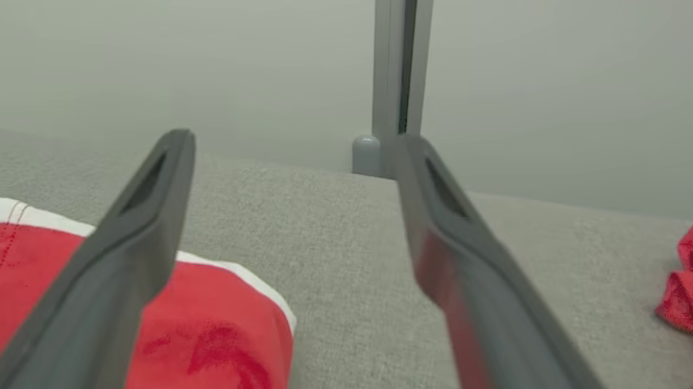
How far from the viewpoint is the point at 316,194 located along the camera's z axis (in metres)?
0.391

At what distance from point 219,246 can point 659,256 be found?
27.8 centimetres

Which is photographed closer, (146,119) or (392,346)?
(392,346)

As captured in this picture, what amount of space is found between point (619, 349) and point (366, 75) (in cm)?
44.5

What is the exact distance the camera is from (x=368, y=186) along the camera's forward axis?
1.356 ft

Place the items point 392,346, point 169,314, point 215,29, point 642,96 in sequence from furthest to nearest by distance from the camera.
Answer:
point 215,29
point 642,96
point 392,346
point 169,314

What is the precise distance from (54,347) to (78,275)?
0.012 meters

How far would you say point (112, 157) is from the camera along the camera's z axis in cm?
43.5

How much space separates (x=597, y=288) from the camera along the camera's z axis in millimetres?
316

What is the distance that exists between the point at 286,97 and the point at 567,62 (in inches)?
13.69

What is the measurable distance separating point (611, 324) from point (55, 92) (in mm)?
821

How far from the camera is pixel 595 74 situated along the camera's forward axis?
582 mm

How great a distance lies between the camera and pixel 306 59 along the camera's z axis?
64.8cm

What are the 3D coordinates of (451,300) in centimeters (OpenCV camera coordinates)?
(1.6, 1.6, 8.2)

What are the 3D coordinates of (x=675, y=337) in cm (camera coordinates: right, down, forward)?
(16.8, 7.2, 28.6)

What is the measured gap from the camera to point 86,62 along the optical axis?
73.4cm

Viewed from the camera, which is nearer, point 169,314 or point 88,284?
point 88,284

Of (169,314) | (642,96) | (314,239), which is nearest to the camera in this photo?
(169,314)

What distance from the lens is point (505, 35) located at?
0.577m

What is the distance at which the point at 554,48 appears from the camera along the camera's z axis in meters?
0.575

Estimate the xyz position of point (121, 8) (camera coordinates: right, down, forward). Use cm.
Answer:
(-31.6, -26.0, 66.5)

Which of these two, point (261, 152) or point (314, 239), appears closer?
point (314, 239)

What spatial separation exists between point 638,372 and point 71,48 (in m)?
0.786
